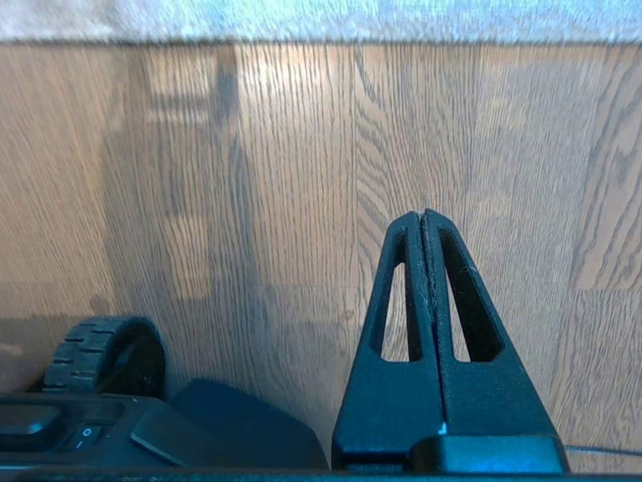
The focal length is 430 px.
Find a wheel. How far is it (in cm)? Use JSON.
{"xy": [109, 353], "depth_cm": 45.0}
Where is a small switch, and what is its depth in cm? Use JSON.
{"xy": [85, 436], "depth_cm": 34.2}
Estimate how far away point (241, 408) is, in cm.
53.8
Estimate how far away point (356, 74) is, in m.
0.439
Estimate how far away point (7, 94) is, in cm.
45.5
